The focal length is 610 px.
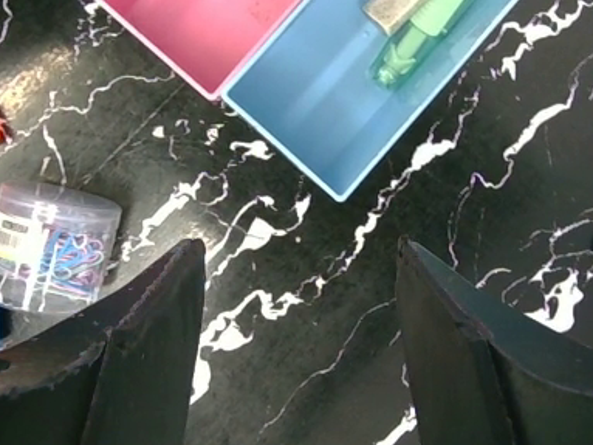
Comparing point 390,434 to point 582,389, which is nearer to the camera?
point 582,389

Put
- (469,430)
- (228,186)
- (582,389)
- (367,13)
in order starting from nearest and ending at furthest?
(582,389), (469,430), (367,13), (228,186)

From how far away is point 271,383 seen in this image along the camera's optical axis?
360 millimetres

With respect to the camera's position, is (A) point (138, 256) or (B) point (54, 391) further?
(A) point (138, 256)

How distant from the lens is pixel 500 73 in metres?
0.349

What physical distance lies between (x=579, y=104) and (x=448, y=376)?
311 millimetres

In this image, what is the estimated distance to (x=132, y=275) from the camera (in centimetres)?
34.5

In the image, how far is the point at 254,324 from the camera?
0.355 meters

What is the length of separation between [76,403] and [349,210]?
0.943 ft

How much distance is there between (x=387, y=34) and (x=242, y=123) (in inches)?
3.70

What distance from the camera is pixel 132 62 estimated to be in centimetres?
33.0

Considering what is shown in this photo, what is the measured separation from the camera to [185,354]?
12.9cm

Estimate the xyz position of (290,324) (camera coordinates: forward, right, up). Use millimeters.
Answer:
(357, -4, -59)

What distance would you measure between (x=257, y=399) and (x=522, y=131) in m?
0.221

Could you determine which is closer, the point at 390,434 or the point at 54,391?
the point at 54,391

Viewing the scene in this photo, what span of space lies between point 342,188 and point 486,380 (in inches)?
8.28

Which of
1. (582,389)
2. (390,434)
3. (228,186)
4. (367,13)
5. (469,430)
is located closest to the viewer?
(582,389)

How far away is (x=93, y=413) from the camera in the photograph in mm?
76

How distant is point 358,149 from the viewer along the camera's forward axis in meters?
0.326

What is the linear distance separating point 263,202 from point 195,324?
0.208 m

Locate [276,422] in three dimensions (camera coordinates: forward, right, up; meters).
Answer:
(0.363, -0.012, -0.116)

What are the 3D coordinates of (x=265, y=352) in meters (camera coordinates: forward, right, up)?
(0.357, -0.018, -0.075)

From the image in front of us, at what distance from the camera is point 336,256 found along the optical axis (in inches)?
13.94
